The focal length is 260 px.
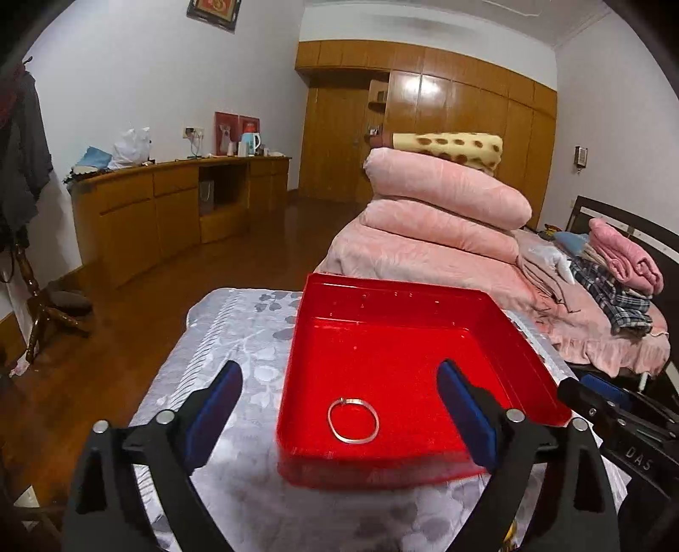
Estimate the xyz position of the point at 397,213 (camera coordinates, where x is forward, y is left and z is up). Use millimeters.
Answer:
(886, -207, 269)

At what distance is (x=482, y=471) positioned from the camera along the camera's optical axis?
0.510ft

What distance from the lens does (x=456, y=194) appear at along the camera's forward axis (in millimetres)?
793

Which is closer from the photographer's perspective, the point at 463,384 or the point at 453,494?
the point at 463,384

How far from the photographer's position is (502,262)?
0.857 meters

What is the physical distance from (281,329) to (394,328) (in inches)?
5.91

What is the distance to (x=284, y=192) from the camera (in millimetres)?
2656

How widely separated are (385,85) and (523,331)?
3551 millimetres

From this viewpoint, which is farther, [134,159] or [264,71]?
[264,71]

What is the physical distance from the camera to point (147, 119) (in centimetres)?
115.3

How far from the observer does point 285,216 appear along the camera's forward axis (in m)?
2.606

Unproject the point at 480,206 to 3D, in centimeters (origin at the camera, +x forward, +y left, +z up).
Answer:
(78.8, -49.3, 29.2)

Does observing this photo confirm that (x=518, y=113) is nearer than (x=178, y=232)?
No

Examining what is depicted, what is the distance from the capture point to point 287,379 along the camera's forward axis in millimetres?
165

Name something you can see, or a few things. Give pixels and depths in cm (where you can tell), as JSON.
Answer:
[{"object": "silver bangle", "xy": [353, 420]}, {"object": "wooden sideboard", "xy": [169, 208], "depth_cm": 126.5}, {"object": "red tray", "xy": [399, 297], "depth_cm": 33.2}]

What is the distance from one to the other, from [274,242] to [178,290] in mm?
899

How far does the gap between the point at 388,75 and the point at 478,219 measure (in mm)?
2999

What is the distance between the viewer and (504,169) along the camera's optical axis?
253.4 centimetres
